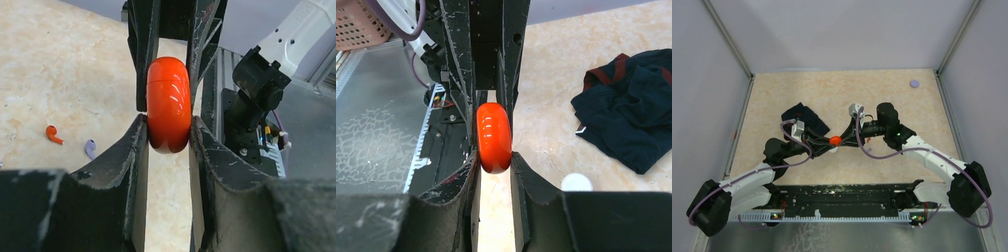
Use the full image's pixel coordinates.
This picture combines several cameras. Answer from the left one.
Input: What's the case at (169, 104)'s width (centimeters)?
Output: Roughly 2.0 cm.
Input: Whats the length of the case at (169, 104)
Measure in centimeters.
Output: Roughly 4.5 cm.
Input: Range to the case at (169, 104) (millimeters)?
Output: Roughly 120 mm.
